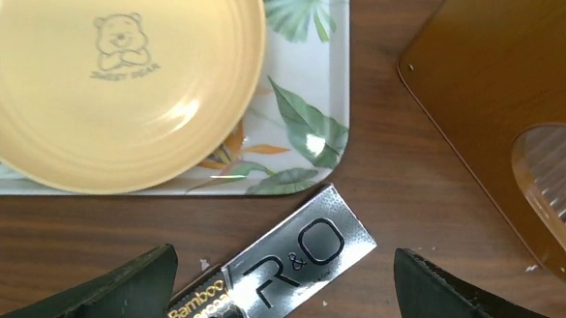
If the robot turned its wrist camera as little as possible so that the yellow plate at x=125, y=59 ended up dead centre, would it turn left or right? left
Rotating the image by a half turn, which half holds the yellow plate at x=125, y=59, left or right? right
